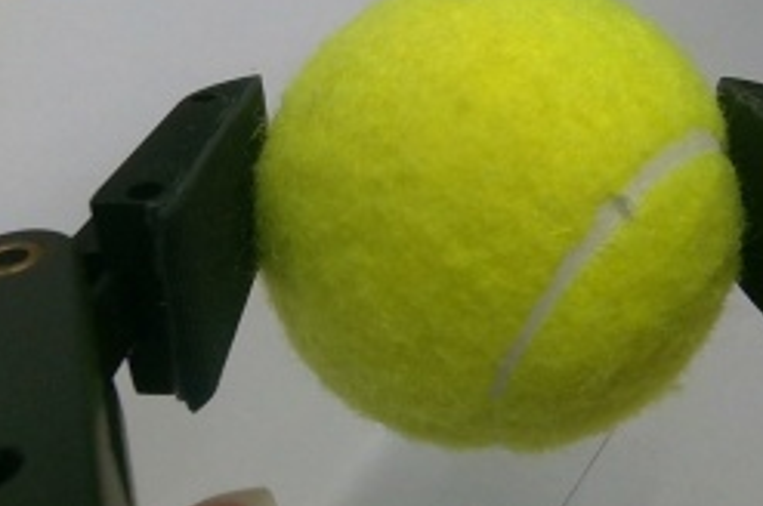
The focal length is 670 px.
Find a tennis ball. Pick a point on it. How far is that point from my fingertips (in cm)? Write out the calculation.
Where the fingertips would meet: at (474, 153), depth ≈ 10.8 cm
Tennis ball: at (501, 202), depth ≈ 7.8 cm
Ahead = object depth - fingertip depth = 7.8 - 10.8 = -3.0 cm
Right of the fingertips ≈ 0.2 cm
Down from the fingertips ≈ 0.7 cm
Total distance = √(ahead² + right² + down²) = √((-3.0)² + 0.2² + 0.7²) = 3.1 cm
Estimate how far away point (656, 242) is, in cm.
8.1
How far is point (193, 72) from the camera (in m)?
0.27
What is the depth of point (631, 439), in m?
0.21
